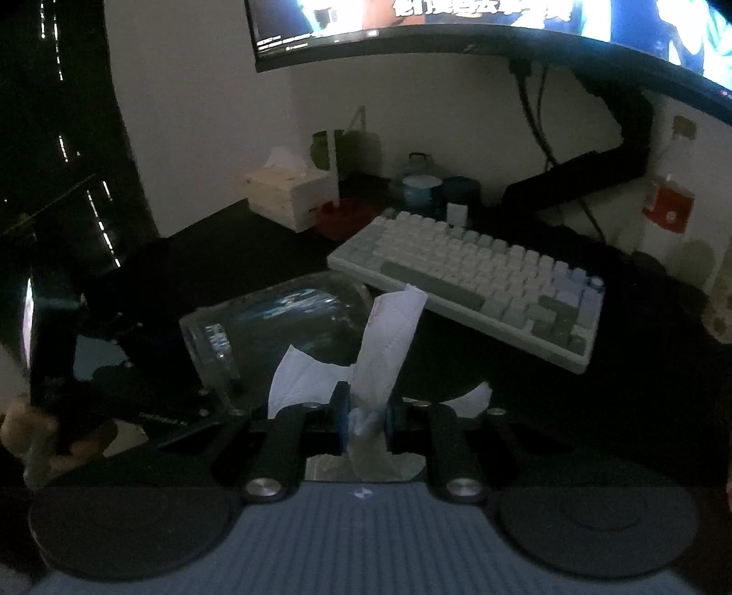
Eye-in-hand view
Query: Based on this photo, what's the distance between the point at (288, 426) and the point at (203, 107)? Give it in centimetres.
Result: ~105.2cm
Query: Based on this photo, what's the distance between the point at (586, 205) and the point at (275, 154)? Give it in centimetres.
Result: ~53.3cm
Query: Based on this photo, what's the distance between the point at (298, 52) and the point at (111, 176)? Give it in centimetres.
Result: ~108.5cm
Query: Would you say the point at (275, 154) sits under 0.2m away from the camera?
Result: no
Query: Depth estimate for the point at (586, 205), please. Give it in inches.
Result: ~17.4in
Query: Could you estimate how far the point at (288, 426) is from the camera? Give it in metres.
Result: ~0.080m
